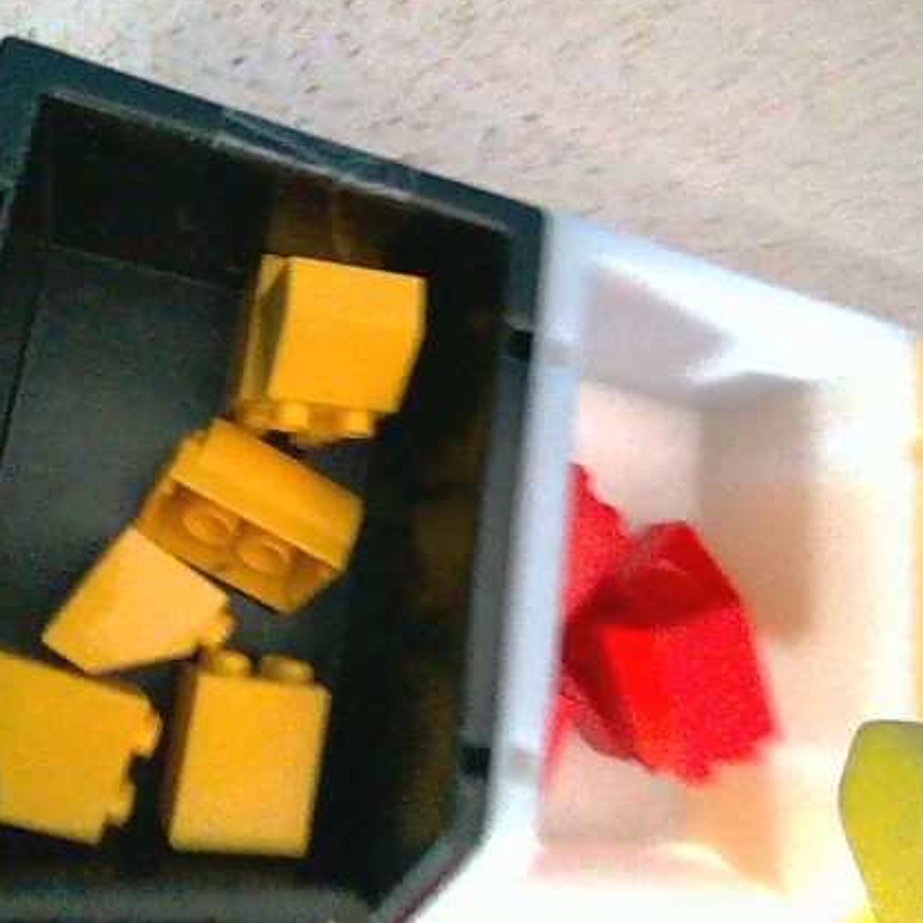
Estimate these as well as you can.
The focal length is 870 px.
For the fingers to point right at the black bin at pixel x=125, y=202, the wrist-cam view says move up.
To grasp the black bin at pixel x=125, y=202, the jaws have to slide left.
